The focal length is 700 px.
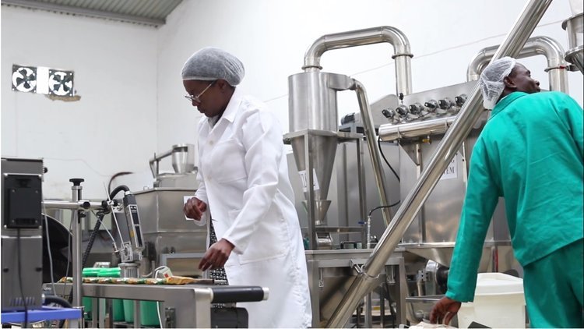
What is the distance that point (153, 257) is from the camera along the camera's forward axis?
14.3 feet

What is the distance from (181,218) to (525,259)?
2.83 m

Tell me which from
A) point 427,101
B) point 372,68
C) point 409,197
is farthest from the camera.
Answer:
point 372,68

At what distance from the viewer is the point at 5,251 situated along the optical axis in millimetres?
1790

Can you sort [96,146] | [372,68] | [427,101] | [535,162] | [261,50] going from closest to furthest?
[535,162] → [427,101] → [372,68] → [261,50] → [96,146]

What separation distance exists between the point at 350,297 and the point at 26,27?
21.5ft

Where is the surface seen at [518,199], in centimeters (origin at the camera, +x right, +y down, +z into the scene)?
(64, 10, 197)

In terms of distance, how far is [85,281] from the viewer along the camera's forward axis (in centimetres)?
255

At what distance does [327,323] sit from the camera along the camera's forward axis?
3.24 meters

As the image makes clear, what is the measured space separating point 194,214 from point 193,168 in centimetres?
441

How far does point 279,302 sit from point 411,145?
1.80m

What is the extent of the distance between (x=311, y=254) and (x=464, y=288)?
1.17 meters

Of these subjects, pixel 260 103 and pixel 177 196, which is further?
pixel 177 196

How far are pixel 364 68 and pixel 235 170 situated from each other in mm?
3657

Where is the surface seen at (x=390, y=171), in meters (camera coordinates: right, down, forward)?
(0.65, 0.05, 4.57)

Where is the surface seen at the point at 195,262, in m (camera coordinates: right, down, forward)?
(-0.60, 0.60, 4.31)

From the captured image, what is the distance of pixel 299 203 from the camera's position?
14.6 feet

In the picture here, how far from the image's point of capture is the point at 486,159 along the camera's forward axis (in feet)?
6.84

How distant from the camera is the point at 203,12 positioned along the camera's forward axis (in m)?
8.30

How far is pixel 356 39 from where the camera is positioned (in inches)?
173

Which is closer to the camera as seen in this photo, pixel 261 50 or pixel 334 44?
pixel 334 44

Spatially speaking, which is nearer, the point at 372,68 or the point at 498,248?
the point at 498,248

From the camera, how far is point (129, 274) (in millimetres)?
2770
